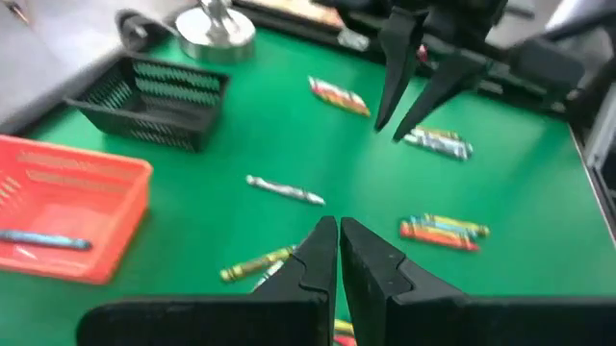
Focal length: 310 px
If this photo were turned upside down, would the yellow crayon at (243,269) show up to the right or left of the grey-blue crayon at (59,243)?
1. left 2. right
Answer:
1
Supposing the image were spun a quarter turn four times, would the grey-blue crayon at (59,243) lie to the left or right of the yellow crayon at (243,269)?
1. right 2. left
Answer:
2
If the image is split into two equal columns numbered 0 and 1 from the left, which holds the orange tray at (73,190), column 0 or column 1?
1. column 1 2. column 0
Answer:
2
